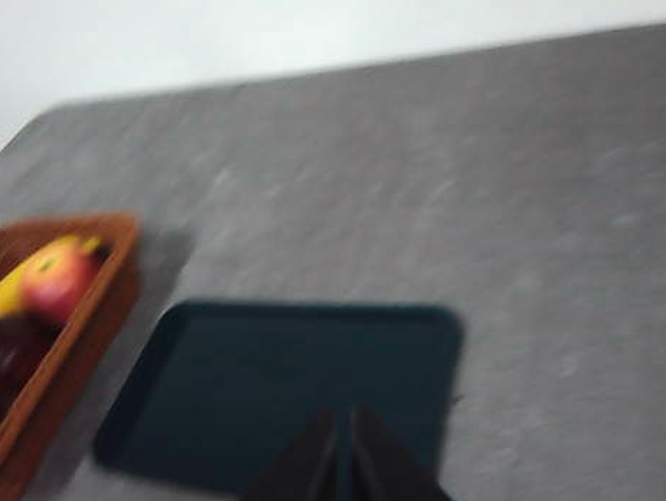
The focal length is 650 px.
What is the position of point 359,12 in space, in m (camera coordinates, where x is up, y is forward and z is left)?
(0.268, 0.744, -0.030)

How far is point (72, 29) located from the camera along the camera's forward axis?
89.8cm

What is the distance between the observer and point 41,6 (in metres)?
0.88

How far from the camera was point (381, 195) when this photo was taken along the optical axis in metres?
0.60

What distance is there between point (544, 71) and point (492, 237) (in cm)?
23.3

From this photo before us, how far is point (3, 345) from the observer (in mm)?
530

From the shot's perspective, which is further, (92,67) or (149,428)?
(92,67)

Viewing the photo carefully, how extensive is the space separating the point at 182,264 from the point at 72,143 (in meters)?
0.38

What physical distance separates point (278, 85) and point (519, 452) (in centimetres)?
57.5

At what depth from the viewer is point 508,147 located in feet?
1.94

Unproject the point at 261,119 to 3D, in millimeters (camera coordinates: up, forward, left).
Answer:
(157, 782, 85)

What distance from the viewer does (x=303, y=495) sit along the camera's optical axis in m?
0.09

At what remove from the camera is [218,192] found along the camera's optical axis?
0.70 m

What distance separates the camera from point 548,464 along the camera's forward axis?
380mm

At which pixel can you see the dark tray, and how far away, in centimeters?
(287,390), 47.9 centimeters

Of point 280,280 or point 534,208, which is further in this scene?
point 280,280

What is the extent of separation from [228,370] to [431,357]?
6.47 inches

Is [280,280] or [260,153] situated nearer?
[280,280]
